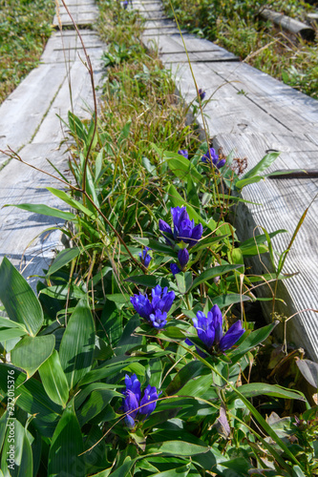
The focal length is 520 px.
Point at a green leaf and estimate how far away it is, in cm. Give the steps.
Pixel: (77, 343)
Edge pixels: (71, 388), (84, 299)
Size in the image = sqrt((84 - 71)^2 + (388 - 299)^2) = 90 px
Real size ≈ 13.6 cm
Distance from the camera = focal length * real size / size in the image = 520 * 13.6 / 90 = 78.6 cm
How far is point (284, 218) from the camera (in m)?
1.081
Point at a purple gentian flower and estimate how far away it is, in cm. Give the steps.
Pixel: (216, 330)
Edge pixels: (193, 319), (236, 341)
Size in the image = sqrt((236 - 193)^2 + (341 - 319)^2) = 48 px
Real size ≈ 6.6 cm
Distance from the camera = focal length * real size / size in the image = 520 * 6.6 / 48 = 71.5 cm
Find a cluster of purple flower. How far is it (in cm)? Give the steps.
Pixel: (180, 235)
Edge pixels: (180, 207), (181, 269)
Size in the image = sqrt((181 - 180)^2 + (269 - 207)^2) = 62 px
Real size ≈ 9.9 cm
Distance from the camera = focal length * real size / size in the image = 520 * 9.9 / 62 = 83.0 cm
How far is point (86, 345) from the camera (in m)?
0.786
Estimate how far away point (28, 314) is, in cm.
82.1
